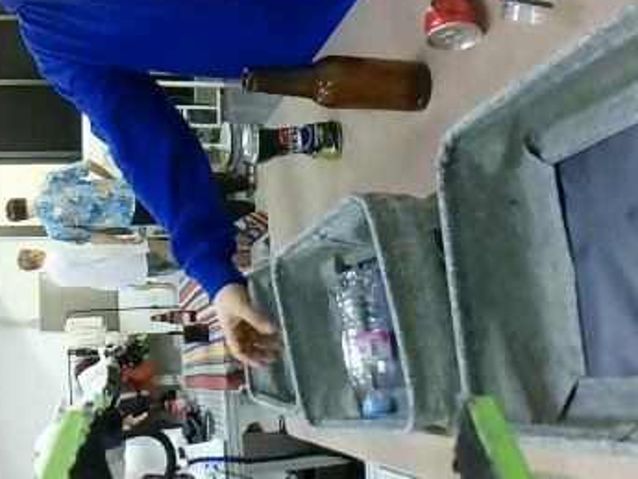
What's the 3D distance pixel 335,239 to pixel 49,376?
5754mm.
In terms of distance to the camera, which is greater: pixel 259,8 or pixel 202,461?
Pixel 202,461.
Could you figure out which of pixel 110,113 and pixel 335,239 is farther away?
Pixel 110,113.
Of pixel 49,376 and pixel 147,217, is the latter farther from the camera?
No.
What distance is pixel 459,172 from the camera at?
488mm.
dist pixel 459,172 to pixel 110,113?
695mm.
